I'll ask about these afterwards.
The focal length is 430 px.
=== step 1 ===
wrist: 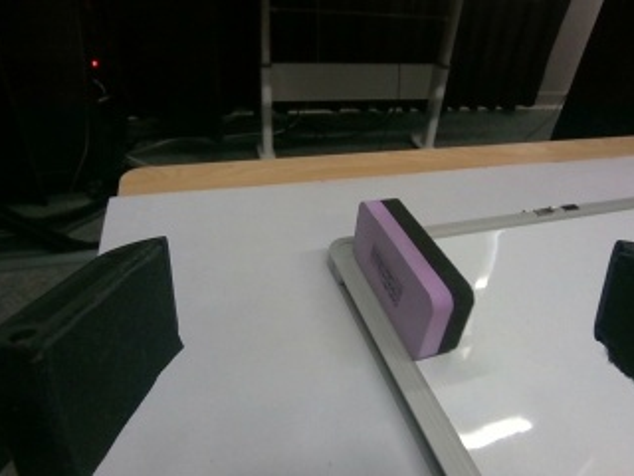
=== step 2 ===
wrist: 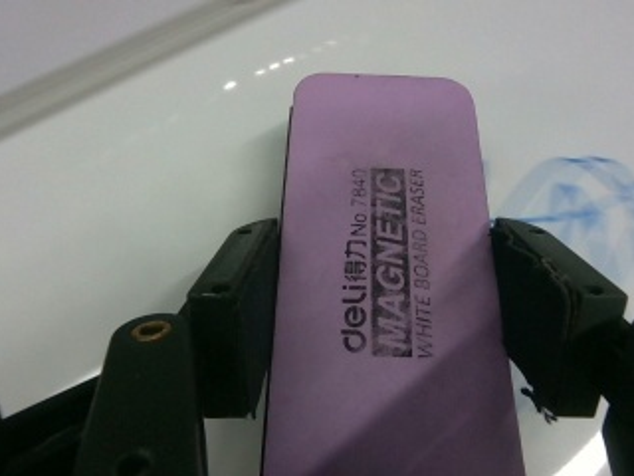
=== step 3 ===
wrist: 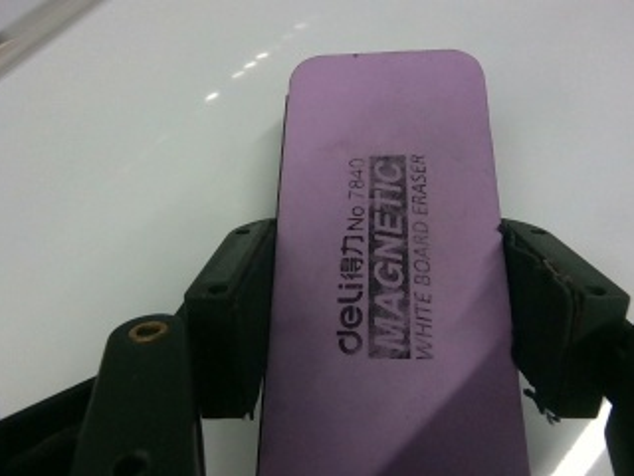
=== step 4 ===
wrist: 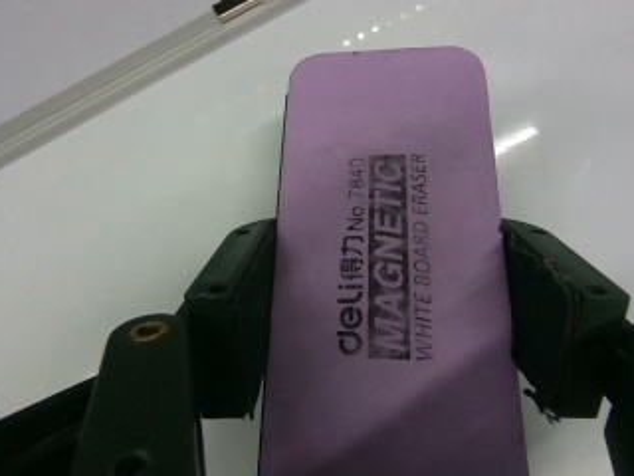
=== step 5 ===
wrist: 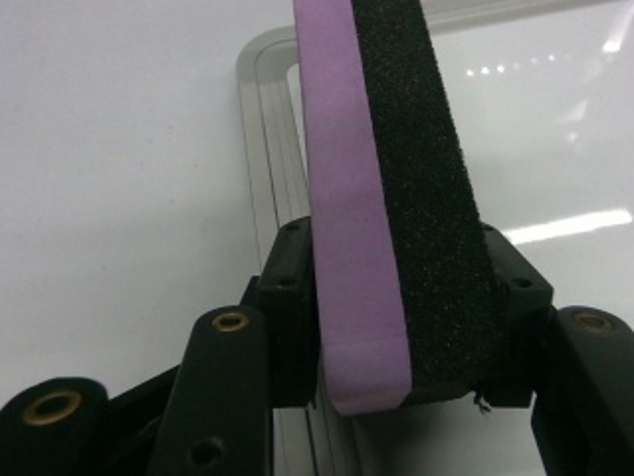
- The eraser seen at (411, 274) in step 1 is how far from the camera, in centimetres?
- 24.3 cm
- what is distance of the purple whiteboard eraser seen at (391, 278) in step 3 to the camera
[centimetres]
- 8.3 cm
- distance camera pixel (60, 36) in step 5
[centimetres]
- 19.3 cm
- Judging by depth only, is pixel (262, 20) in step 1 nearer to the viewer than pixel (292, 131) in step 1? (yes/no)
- Yes
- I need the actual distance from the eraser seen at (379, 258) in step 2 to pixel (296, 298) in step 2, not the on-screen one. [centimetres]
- 1.9 cm
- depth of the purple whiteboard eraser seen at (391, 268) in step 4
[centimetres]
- 8.3 cm
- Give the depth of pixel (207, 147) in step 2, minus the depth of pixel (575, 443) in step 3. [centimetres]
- 4.7 cm
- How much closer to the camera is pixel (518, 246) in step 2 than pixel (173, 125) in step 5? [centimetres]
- 8.3 cm
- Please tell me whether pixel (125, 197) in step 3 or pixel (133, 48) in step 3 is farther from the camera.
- Pixel (133, 48) in step 3
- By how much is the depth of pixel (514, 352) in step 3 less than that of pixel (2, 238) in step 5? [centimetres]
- 7.6 cm
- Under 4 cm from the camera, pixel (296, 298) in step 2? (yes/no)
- No
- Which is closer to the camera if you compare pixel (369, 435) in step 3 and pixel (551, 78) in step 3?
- Pixel (369, 435) in step 3
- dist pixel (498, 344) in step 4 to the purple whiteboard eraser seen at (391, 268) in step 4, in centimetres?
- 2.4 cm
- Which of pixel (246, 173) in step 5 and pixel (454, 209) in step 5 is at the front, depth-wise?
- Pixel (454, 209) in step 5
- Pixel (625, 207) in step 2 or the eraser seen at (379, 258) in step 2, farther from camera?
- Pixel (625, 207) in step 2
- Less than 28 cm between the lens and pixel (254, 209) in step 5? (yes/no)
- Yes
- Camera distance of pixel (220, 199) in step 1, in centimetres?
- 40.3 cm
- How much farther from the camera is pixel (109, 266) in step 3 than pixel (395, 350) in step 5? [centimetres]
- 6.8 cm
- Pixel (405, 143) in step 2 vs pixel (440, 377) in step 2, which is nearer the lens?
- Pixel (440, 377) in step 2
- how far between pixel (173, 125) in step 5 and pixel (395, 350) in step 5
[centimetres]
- 13.2 cm
